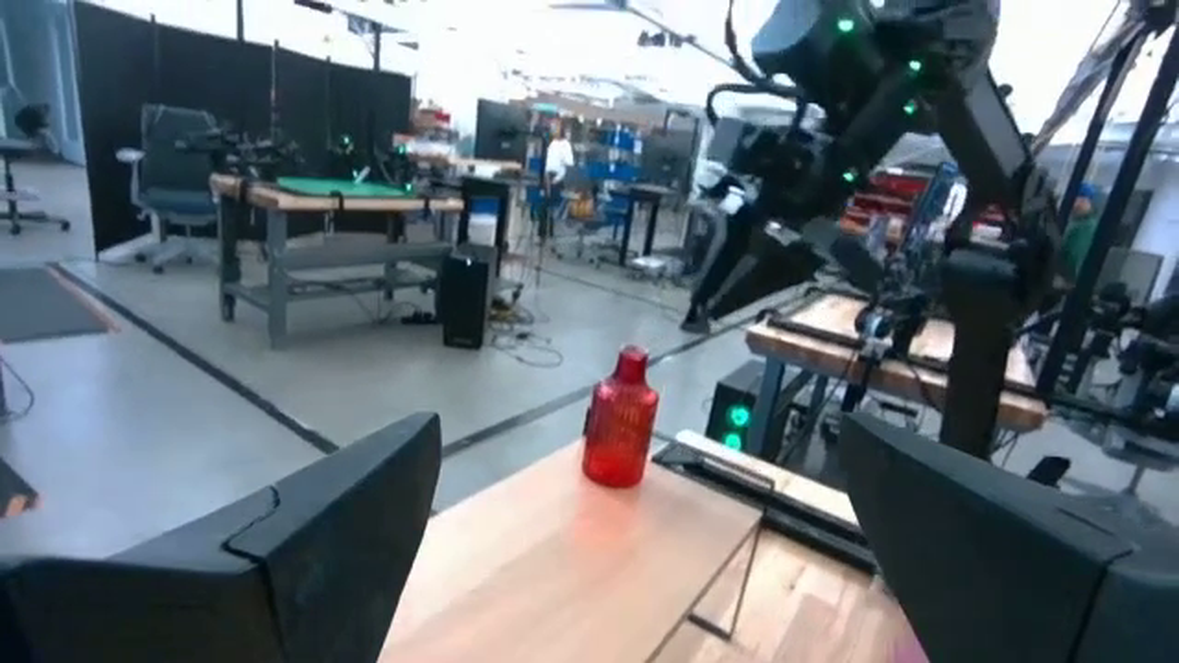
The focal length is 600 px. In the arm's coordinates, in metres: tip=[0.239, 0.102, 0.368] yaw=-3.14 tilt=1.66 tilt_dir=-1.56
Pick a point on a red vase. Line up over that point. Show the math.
Red vase: at (619, 422)
Spot straight below the gripper: below the picture
Error right in the picture ≈ 0.034 m
Error up in the picture ≈ 0.391 m
Picture right, in the arm's axes = (cos(yaw), sin(yaw)) = (cos(-3.14), sin(-3.14)) = (-1.000, -0.002)
Picture up, in the arm's axes = (-sin(yaw), cos(yaw)) = (0.002, -1.000)
Move = error right × picture right + error up × picture up = 0.034 × (-1.000, -0.002) + 0.391 × (0.002, -1.000) = (-0.033, -0.391) m
New position = tip + move = (0.239, 0.102) + (-0.033, -0.391) = (0.206, -0.289) m
Length of the move = √((-0.033)² + (-0.391)²) = 0.392 m
Lined up to begin with (within 0.02 m)? 0.392 ≥ 0.02, so no
